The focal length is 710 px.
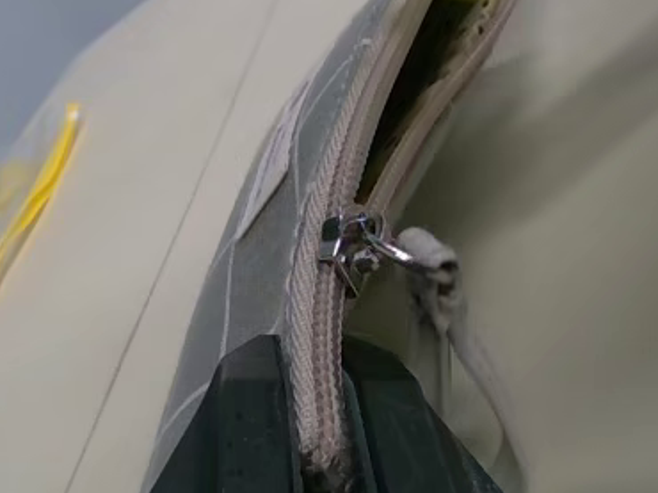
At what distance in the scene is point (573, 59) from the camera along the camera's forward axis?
218mm

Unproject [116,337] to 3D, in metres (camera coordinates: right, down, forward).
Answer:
(-0.090, 0.038, 0.290)

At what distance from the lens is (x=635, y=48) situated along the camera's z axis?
20.5 cm

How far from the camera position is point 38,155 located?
1.890ft

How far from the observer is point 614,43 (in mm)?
212

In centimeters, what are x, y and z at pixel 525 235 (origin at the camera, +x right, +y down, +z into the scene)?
(4.7, -0.2, 17.8)

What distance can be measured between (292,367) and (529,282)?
0.100 meters

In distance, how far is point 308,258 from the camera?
3.48 inches

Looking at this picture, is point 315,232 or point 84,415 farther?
point 84,415

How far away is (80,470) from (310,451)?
19.7cm

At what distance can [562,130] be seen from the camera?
0.199m

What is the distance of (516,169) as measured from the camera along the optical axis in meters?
0.198

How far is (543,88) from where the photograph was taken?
217 millimetres

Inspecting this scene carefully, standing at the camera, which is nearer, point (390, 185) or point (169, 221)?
point (390, 185)

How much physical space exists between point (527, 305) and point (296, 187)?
76 millimetres

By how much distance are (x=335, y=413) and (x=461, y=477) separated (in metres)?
0.014

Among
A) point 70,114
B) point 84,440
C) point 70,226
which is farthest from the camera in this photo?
point 70,114

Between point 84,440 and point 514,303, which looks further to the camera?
point 84,440

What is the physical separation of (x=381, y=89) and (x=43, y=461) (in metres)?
0.221

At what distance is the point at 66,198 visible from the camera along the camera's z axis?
0.484 m

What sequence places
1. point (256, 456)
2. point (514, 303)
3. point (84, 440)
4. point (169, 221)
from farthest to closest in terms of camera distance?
point (169, 221) > point (84, 440) > point (514, 303) > point (256, 456)

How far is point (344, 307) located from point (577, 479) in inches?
2.69

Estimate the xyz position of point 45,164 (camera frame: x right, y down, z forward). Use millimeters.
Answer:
(-222, -65, 537)
